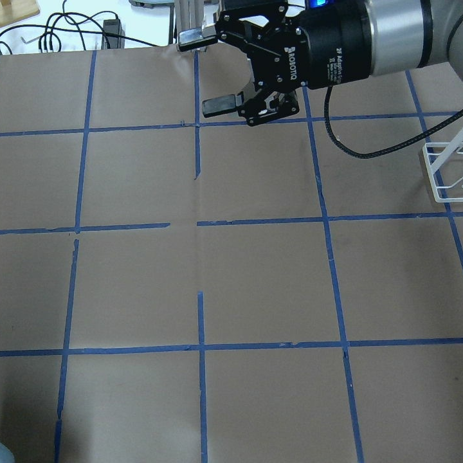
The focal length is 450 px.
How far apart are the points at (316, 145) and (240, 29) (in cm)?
56.5
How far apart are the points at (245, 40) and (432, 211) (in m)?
0.632
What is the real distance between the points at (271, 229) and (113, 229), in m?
0.310
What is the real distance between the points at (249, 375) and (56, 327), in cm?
35.6
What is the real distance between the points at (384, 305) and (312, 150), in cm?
34.7
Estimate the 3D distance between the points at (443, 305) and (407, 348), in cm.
10.7
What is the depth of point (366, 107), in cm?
97.9
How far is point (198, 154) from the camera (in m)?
0.949
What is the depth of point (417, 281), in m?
0.811
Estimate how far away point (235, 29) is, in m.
0.431
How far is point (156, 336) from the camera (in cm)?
79.8
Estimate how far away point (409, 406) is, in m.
0.733
